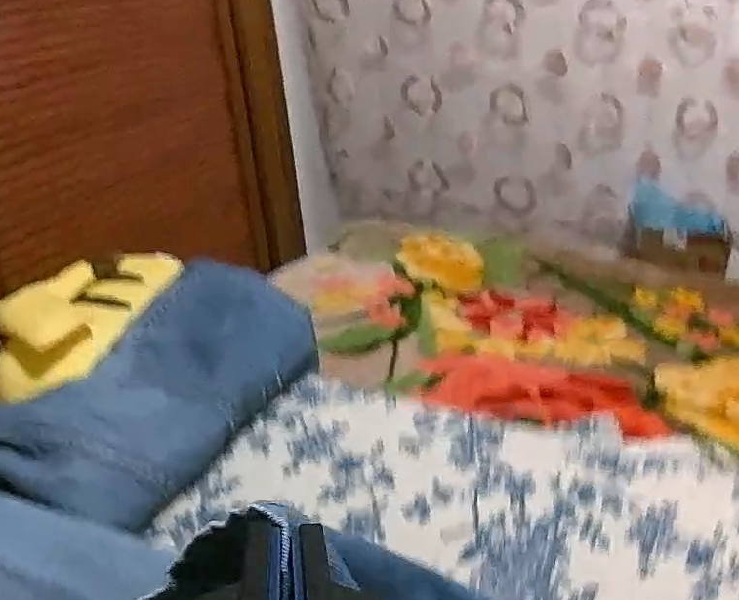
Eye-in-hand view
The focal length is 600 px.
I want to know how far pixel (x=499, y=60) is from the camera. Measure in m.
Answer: 1.914 meters
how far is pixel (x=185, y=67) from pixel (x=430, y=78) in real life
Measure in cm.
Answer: 113.8 centimeters
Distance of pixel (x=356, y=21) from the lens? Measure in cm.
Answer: 206.0 centimeters
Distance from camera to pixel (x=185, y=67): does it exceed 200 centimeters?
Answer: Nope
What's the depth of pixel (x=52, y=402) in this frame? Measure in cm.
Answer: 34.4 centimeters
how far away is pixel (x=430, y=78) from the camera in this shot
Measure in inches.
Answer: 80.2 inches
